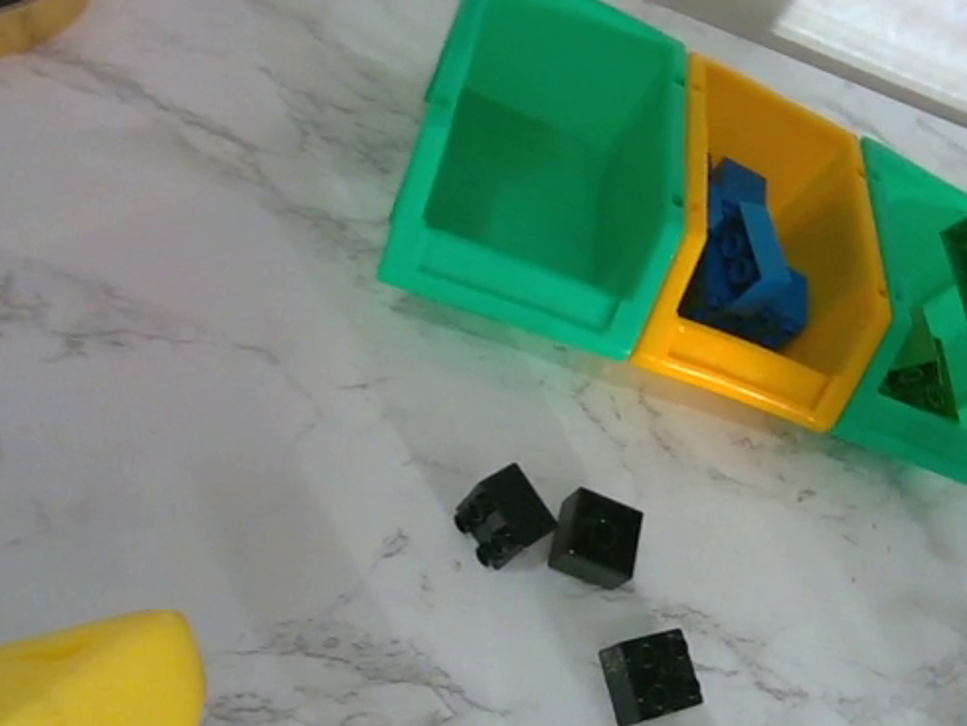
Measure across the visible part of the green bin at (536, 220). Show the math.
Physical span ≈ 11.9 cm
Edge pixels: (426, 109), (682, 197)
Apparent span = √((682 - 426)² + (197 - 109)²) = 271 px
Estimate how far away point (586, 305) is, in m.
0.352
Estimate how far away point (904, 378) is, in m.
0.458
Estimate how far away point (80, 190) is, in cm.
31.4
